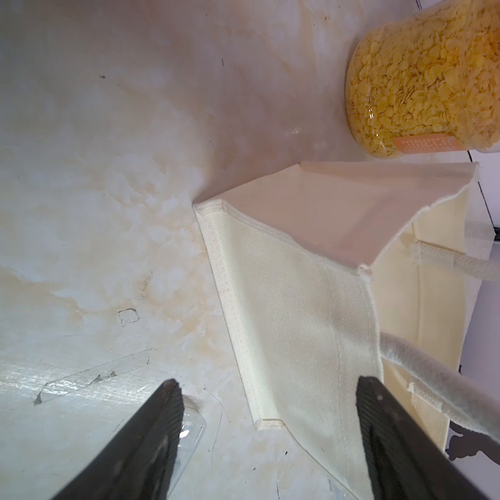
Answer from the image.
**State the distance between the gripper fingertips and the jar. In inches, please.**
10.8 inches.

